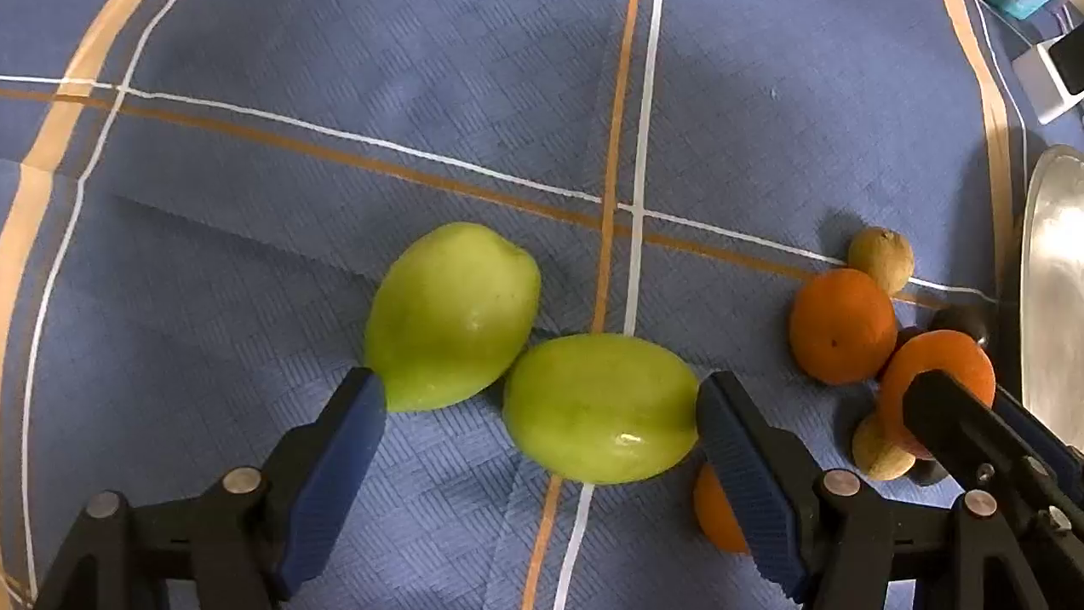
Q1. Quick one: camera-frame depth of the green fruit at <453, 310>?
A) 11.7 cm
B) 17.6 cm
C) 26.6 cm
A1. A) 11.7 cm

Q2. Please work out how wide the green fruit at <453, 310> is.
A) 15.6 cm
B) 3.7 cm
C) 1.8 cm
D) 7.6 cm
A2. B) 3.7 cm

